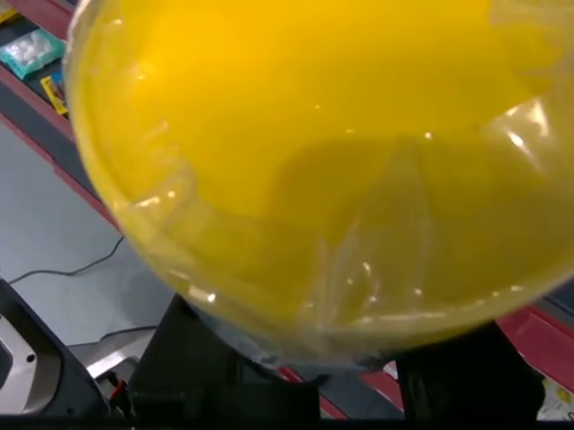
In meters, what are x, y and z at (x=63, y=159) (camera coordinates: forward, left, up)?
(1.331, 0.767, 0.190)

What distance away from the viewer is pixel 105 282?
1.218 meters

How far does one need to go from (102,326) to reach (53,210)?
1.475ft

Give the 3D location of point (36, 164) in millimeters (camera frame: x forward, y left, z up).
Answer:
(1396, 905, 183)

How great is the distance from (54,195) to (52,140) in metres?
0.196

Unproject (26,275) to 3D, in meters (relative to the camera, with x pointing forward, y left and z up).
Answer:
(1.237, 0.833, -0.194)

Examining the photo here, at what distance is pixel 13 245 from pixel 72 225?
0.201m

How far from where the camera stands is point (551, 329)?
0.246 meters

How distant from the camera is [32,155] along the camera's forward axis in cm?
141.0

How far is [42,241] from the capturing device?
4.196 feet

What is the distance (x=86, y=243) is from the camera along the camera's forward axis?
1267mm

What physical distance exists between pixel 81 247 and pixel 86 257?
0.040 m

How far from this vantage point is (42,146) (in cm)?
135.6

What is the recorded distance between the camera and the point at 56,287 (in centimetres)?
122.4

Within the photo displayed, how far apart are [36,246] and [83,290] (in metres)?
0.237

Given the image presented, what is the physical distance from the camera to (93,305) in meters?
1.194

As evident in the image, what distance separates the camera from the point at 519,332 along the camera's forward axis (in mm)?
259
